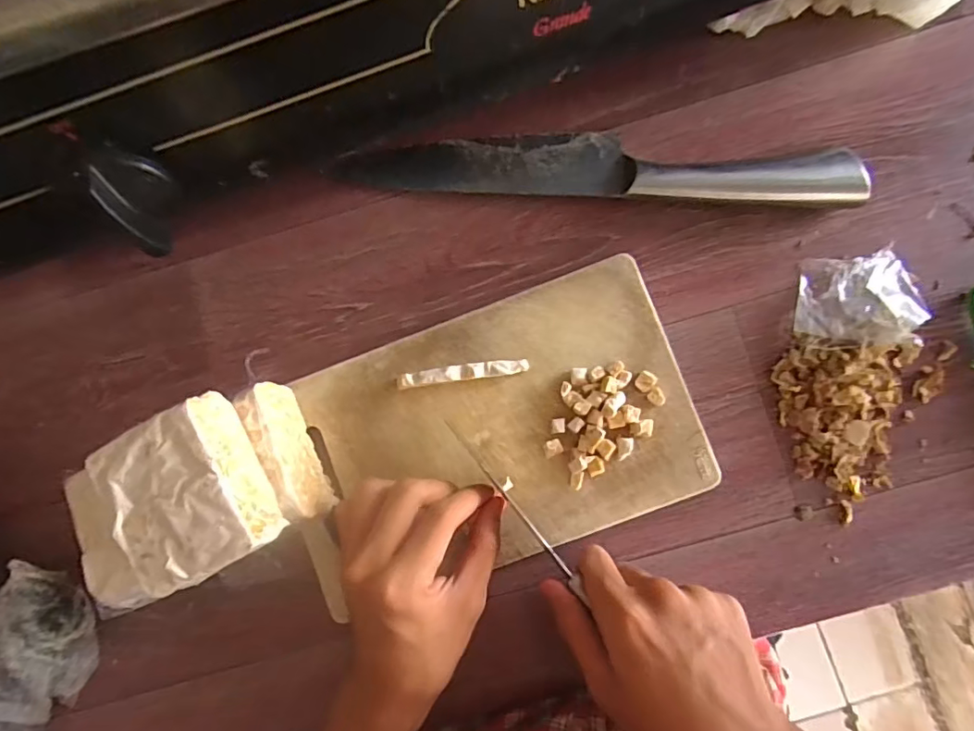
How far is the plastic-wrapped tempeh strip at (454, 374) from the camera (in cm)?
31.4
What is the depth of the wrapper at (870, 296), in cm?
30.5
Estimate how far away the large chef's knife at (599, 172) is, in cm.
31.8
